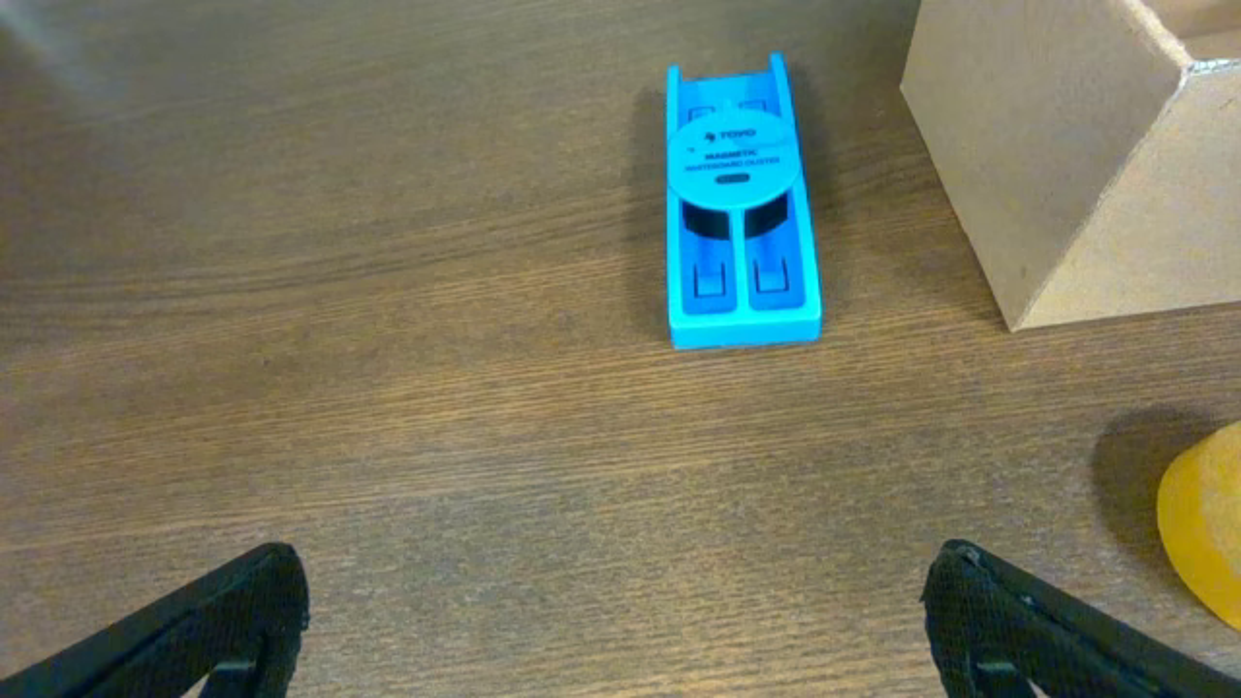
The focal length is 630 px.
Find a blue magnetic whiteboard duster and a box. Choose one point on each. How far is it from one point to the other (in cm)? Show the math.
Blue magnetic whiteboard duster: pixel (743, 268), depth ≈ 22.2 cm
Box: pixel (1075, 95), depth ≈ 16.5 cm
Gap in the image plane ≈ 8.6 cm
Depth gap = 22.2 − 16.5 = 5.7 cm
Distance = √(gap in the image plane² + depth gap²) = √(8.6² + 5.7²) = 10.3 cm
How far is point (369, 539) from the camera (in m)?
0.217
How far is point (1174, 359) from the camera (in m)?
0.202
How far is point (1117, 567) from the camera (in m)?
0.176
